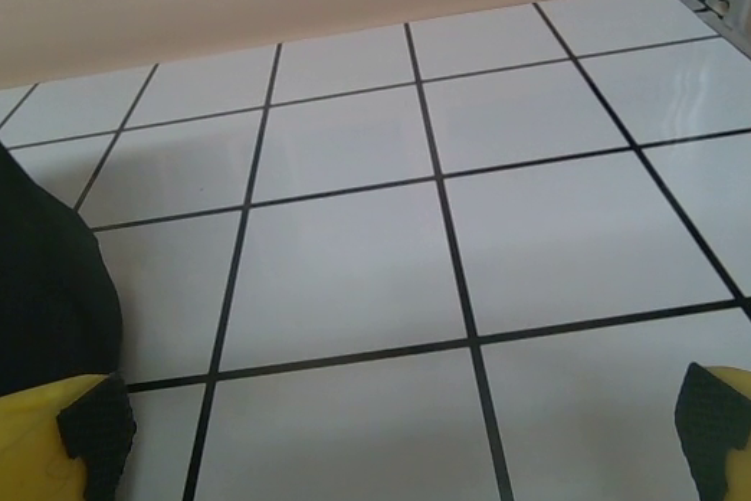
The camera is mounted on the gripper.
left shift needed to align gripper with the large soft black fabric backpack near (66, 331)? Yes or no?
yes
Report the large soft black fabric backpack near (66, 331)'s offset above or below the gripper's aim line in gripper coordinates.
6.2 centimetres down
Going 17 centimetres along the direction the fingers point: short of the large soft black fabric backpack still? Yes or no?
no
